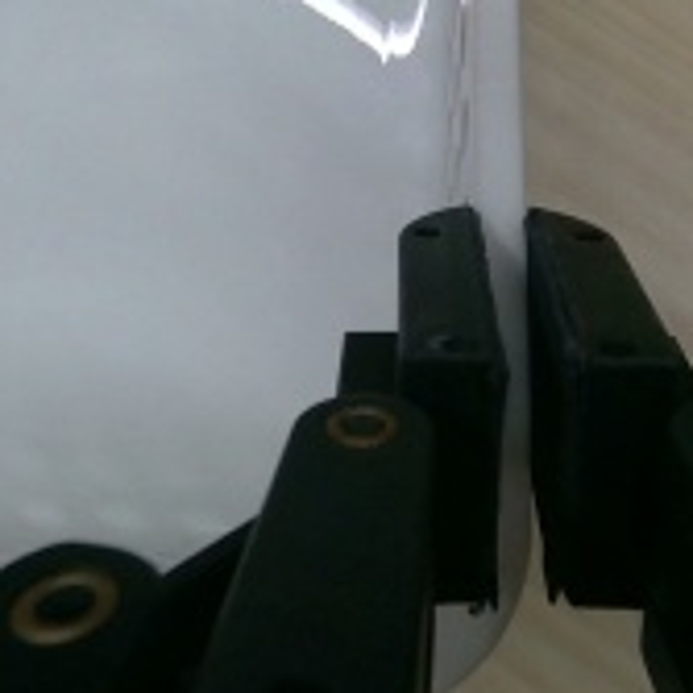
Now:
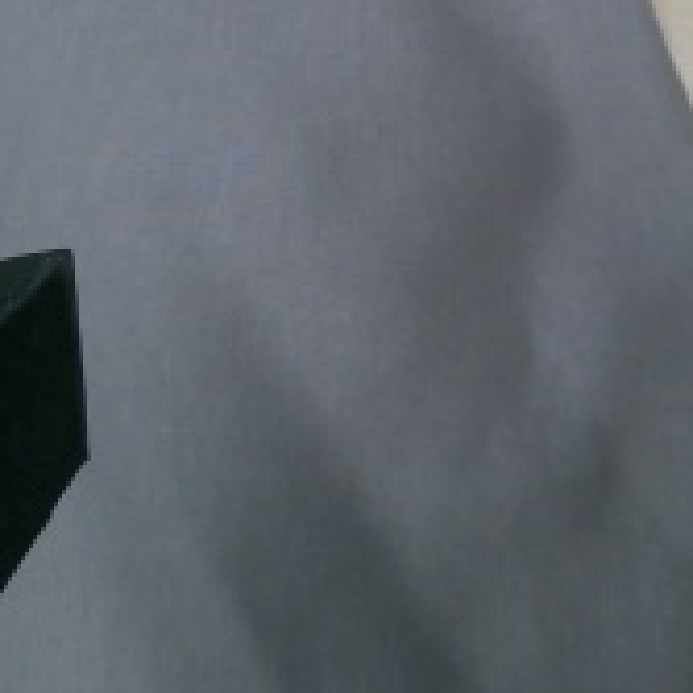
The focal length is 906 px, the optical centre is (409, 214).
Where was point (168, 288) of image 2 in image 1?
out of view
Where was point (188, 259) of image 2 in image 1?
out of view
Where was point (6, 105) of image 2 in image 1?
out of view
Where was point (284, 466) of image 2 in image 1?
out of view
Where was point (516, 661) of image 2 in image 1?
out of view
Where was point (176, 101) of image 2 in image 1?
out of view
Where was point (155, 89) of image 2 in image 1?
out of view
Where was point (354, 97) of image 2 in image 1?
out of view
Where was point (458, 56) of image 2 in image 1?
out of view
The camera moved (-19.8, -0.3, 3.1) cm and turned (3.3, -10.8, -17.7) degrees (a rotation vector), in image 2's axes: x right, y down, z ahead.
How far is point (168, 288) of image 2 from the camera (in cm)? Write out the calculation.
Match in image 1: out of view, so can't triangulate
Depth ~ 13.6 cm
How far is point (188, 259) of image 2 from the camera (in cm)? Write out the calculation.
Match in image 1: out of view, so can't triangulate
Depth ~ 13.7 cm
